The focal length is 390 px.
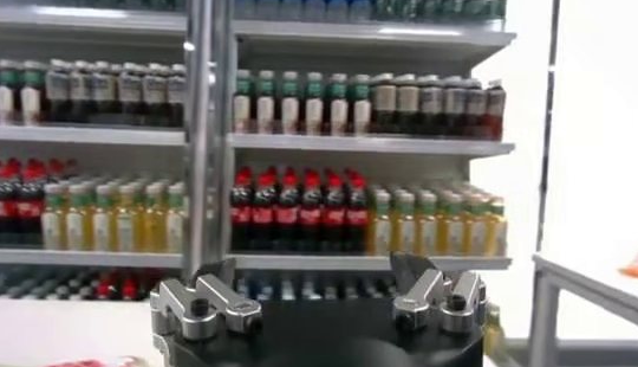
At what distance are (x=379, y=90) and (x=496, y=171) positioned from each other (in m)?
0.717

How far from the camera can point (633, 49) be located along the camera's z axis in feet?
5.834

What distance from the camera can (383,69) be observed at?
4.855 ft

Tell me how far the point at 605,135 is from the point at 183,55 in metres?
1.836

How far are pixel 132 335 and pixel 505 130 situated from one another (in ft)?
3.805

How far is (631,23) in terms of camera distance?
5.778 feet

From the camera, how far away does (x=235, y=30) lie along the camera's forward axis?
1.120m

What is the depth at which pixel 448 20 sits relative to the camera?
124.7 centimetres

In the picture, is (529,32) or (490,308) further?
(529,32)

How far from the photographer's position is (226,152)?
1157 mm

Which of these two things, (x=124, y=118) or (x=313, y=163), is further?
(x=313, y=163)

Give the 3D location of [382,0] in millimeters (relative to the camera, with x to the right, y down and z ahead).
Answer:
(196, -568, 1217)

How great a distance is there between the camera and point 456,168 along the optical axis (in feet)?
5.056

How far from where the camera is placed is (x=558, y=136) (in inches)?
68.66

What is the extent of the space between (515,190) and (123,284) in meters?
1.513

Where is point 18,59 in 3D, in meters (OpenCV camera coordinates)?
(-1.119, -0.459, 1.401)

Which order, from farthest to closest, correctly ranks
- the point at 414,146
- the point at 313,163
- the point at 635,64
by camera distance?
1. the point at 635,64
2. the point at 313,163
3. the point at 414,146

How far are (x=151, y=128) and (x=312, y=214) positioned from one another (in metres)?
0.547

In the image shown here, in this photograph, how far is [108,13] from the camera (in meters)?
1.106

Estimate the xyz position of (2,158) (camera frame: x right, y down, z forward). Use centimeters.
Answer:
(-117.0, -9.4, 139.6)

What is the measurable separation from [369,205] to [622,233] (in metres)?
1.376

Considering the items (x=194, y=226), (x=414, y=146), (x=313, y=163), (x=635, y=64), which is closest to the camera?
(x=194, y=226)
